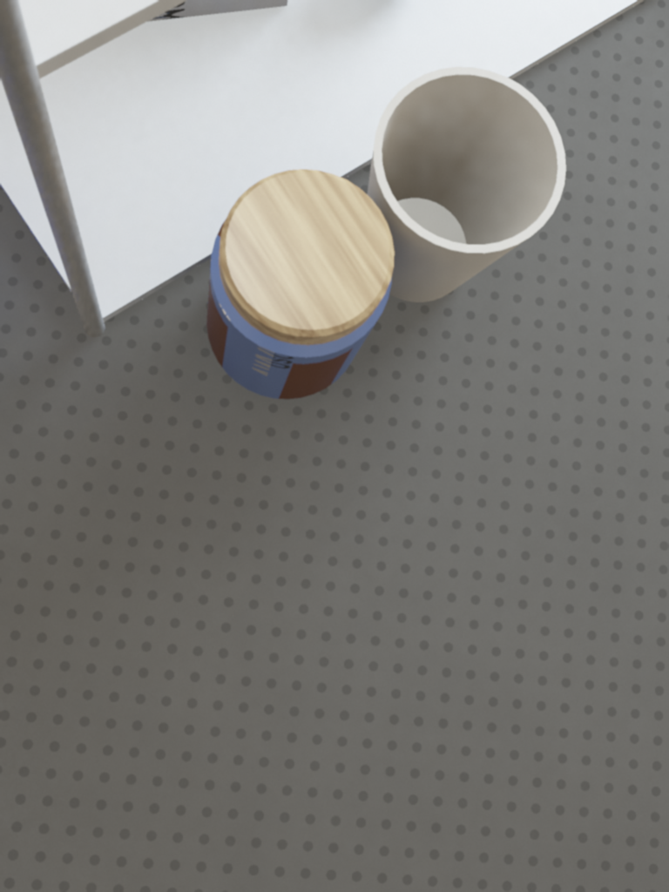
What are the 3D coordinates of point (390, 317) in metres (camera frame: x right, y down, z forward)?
(0.025, -0.057, 0.480)

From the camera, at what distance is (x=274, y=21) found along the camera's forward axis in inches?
19.26

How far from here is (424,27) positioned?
0.499 m

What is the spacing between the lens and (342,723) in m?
0.449

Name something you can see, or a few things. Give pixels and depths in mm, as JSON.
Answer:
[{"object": "jar", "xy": [297, 282], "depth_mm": 374}]

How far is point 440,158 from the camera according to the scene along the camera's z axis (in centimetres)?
45.4

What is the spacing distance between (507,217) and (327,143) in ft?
0.308

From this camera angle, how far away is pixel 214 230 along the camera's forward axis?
1.540 feet

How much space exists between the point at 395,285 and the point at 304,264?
0.316ft

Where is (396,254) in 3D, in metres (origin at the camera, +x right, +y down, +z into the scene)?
(0.024, -0.075, 0.424)

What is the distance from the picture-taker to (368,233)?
1.247ft

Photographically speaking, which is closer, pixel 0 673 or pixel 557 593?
pixel 0 673

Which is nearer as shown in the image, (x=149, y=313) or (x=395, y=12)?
(x=149, y=313)

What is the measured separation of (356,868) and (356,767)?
39 mm

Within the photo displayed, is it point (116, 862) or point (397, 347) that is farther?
point (397, 347)

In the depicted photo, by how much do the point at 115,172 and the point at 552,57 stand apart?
0.696 ft

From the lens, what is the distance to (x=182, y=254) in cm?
46.6

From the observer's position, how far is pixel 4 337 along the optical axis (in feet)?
1.496
